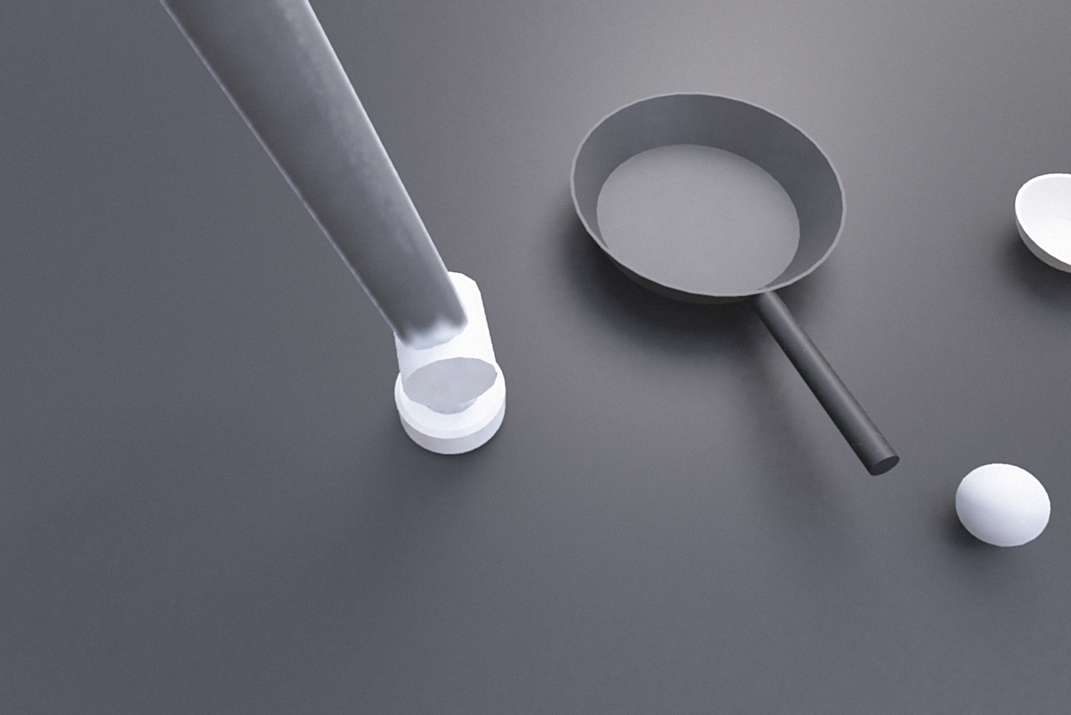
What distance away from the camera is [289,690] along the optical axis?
495 millimetres

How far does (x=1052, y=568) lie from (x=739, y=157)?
433 millimetres

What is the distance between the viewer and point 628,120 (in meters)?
0.729

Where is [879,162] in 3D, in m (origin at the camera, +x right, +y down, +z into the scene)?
(0.337, -0.191, 0.755)

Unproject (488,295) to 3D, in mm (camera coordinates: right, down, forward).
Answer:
(-41, -53, 661)

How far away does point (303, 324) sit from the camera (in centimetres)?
64.1

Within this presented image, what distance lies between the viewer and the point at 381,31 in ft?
2.760

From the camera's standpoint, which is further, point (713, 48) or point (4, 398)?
point (713, 48)

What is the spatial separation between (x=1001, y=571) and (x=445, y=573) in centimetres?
39.3

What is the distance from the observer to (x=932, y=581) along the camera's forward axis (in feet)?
1.776

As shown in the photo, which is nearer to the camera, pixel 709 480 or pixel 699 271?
pixel 709 480

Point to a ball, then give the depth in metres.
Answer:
(1002, 505), 0.518 metres

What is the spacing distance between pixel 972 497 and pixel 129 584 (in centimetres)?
58.3

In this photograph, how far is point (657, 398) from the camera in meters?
0.612

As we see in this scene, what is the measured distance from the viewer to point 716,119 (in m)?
0.742

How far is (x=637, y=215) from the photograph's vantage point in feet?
2.317

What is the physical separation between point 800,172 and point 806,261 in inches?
4.28

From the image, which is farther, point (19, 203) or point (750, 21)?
point (750, 21)
